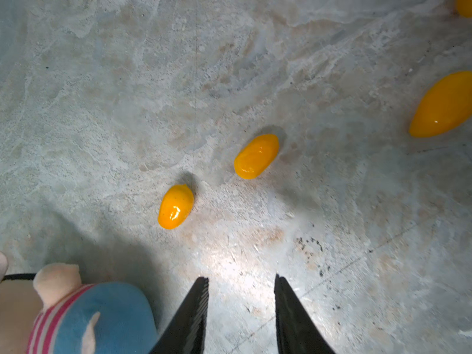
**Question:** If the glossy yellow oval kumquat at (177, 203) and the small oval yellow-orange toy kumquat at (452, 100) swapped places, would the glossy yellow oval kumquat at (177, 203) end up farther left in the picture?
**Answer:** no

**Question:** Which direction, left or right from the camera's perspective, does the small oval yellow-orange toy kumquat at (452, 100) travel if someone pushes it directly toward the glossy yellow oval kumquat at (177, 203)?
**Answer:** left

